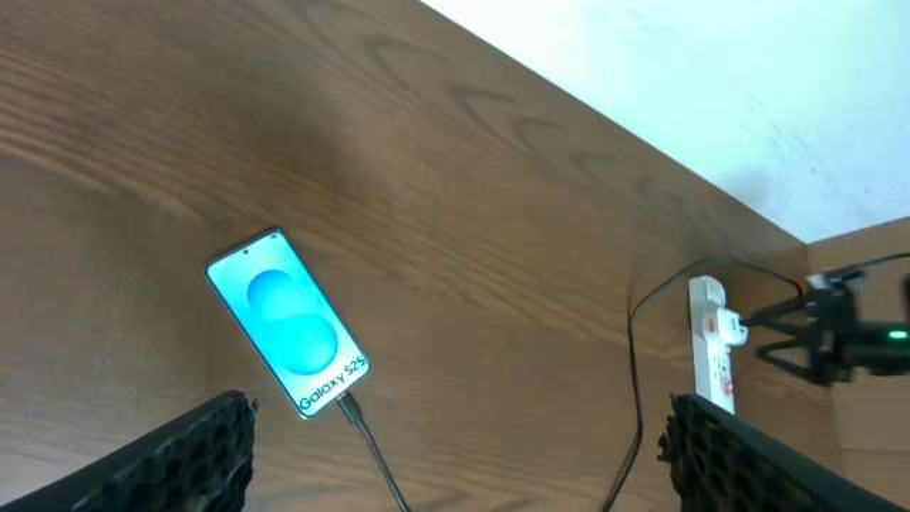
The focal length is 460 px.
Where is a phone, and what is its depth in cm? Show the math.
Location: (317, 361)
Edge pixels: (239, 246), (340, 396)
Size in pixels = √((340 - 239)² + (396 - 246)²) = 181 px
True size ≈ 14.8 cm
Distance from the camera = focal length · true size / size in pixels = 460 · 14.8 / 181 = 37.6 cm
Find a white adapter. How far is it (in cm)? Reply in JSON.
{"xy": [718, 333], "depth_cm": 63.7}
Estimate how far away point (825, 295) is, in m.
0.532
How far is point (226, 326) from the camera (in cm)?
35.8
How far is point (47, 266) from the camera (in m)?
0.309
